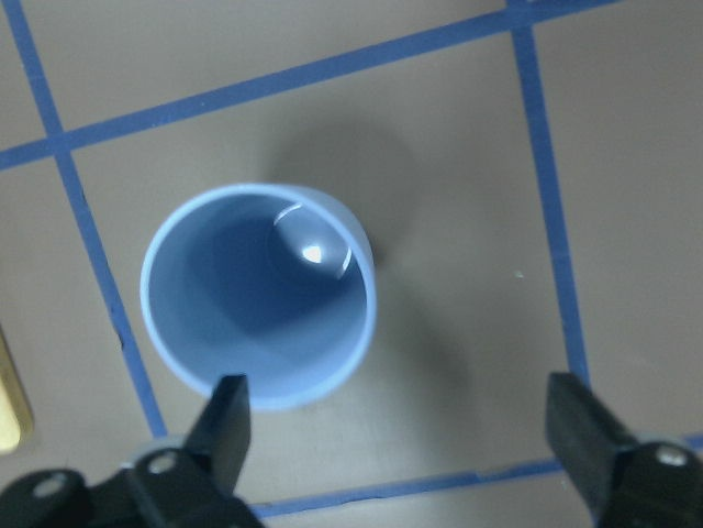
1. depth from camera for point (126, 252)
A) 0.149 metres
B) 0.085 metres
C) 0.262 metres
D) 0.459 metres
C)
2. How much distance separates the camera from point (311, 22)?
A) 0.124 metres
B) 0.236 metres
B)
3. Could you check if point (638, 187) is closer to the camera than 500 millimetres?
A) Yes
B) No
A)
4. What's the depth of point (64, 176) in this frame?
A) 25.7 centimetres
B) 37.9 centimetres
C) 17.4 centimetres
A)
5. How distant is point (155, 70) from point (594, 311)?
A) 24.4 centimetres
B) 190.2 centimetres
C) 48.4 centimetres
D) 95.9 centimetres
A)
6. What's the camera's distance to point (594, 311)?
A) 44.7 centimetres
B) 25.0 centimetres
B)
